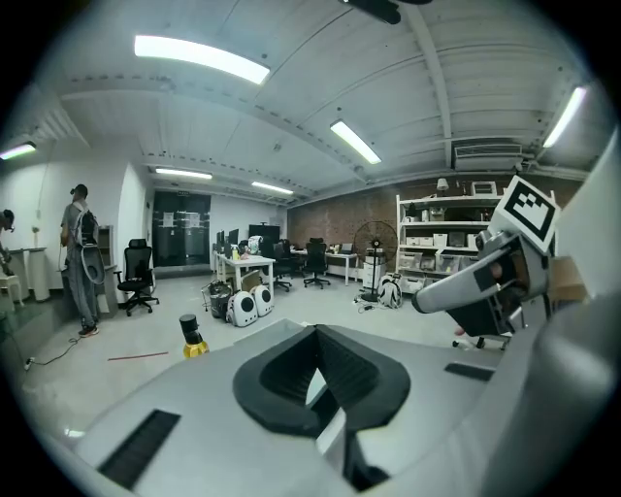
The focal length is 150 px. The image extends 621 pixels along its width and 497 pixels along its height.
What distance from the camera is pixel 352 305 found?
2.307m

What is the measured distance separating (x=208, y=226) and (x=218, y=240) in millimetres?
796

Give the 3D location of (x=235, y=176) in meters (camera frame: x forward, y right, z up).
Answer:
(3.037, -1.850, 1.810)

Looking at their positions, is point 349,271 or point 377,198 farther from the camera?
point 349,271

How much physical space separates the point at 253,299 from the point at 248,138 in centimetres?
258.0

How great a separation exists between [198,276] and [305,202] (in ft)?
13.392

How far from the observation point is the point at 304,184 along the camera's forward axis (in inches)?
166.34

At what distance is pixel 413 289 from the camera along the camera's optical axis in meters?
2.210

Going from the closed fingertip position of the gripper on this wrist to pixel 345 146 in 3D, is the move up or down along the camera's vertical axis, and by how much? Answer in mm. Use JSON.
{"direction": "up", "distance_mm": 1994}

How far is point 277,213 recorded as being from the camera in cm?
557.4

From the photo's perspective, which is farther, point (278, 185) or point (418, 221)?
point (278, 185)

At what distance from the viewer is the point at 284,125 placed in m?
1.692

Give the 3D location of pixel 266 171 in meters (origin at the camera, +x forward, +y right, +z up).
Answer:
(3.303, -1.163, 2.015)

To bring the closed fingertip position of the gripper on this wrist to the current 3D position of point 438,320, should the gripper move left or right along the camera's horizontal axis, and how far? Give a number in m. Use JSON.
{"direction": "right", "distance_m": 1.711}

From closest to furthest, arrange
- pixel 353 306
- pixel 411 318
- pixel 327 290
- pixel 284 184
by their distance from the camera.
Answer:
1. pixel 411 318
2. pixel 353 306
3. pixel 327 290
4. pixel 284 184

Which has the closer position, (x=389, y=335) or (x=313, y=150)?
(x=389, y=335)

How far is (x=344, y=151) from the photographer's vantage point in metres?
2.490

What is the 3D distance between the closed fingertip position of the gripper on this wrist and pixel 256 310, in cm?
188.4

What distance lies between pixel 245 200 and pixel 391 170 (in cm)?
459.4

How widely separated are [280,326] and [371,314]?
2013 millimetres

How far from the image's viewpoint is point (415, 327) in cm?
150.5

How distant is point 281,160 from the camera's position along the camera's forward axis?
285.4 centimetres

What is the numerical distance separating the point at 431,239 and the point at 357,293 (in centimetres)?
170.2

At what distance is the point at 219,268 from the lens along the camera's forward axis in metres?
3.455

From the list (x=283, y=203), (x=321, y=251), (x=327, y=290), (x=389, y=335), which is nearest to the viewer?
(x=389, y=335)

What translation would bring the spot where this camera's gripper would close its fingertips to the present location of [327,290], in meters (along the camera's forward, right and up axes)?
(2.912, 0.295, -0.761)

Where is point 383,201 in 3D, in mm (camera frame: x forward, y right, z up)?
(3239, 1701, 1221)
